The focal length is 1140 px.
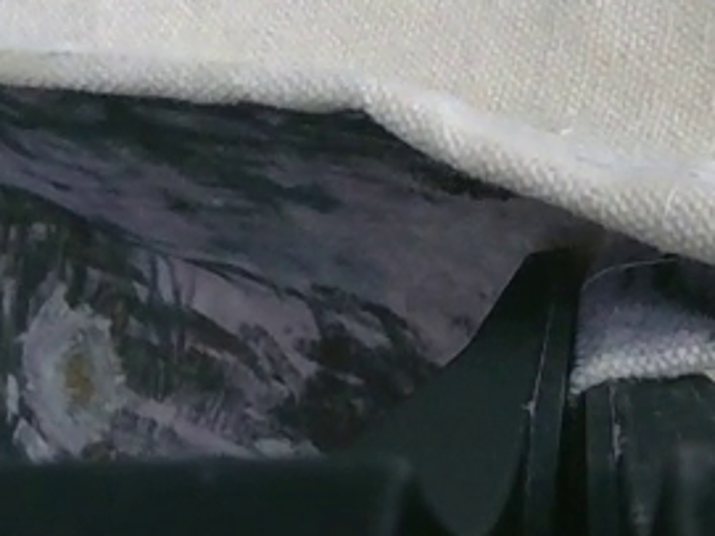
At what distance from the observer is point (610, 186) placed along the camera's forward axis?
0.09 m

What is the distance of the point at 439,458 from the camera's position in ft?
0.27

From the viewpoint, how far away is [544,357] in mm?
103

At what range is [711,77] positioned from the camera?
9.6cm

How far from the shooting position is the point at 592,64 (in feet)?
0.33

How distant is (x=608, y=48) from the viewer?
0.10 meters

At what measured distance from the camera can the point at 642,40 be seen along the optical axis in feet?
0.33

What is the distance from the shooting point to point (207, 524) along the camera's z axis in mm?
36

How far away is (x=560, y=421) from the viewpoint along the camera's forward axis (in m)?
0.09
